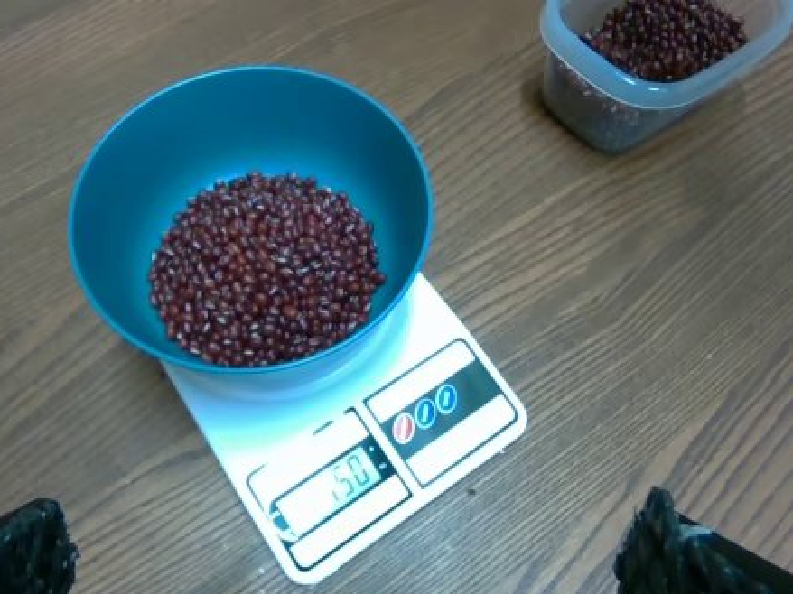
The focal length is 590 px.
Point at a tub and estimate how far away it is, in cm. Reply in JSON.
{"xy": [653, 65], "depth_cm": 41.4}
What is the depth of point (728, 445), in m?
0.330
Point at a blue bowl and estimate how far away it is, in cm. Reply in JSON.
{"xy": [251, 228], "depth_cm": 31.3}
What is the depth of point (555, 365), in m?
0.348
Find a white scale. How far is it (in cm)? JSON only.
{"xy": [374, 450], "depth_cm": 30.9}
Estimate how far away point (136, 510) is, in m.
0.312
